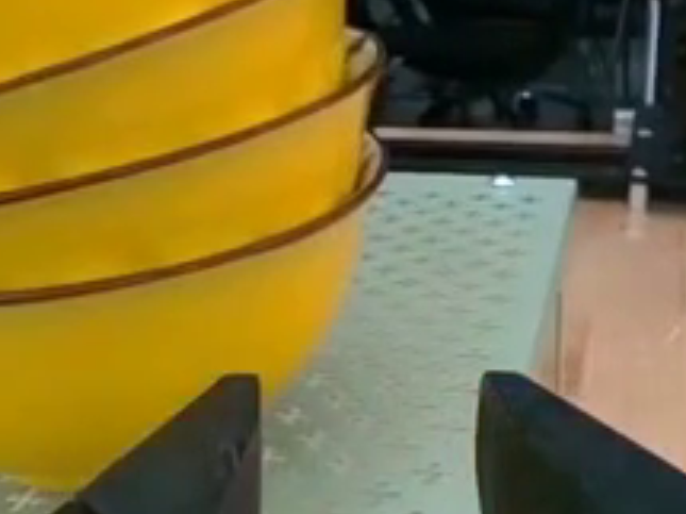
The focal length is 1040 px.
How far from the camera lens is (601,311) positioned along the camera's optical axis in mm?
581

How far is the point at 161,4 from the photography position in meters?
0.151

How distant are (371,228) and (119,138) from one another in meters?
0.167

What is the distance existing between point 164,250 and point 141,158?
1.5 centimetres

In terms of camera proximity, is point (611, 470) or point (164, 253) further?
point (164, 253)

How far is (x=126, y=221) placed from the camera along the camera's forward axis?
0.155 meters

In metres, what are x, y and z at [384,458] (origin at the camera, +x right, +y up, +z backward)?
(0.007, -0.038, -0.196)

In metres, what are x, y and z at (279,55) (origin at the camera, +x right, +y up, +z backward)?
(-0.010, 0.032, -0.162)

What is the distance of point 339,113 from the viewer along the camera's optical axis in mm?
175

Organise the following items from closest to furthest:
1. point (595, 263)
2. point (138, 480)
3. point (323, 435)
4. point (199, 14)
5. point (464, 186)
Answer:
point (138, 480), point (199, 14), point (323, 435), point (464, 186), point (595, 263)

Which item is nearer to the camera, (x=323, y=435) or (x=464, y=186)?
(x=323, y=435)

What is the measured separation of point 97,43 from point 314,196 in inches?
1.79

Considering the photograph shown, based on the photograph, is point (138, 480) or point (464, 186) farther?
point (464, 186)

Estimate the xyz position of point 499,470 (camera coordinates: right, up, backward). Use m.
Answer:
(0.015, -0.020, -0.099)

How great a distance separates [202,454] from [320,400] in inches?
5.38

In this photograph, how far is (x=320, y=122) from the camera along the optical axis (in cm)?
17.0

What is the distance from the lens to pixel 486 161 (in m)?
0.828

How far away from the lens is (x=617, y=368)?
20.38 inches

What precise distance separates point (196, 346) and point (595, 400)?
1.160 feet

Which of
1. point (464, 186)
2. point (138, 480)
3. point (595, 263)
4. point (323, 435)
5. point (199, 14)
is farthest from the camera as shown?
point (595, 263)

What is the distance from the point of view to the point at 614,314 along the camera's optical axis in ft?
1.891

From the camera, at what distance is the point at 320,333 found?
19.4 cm
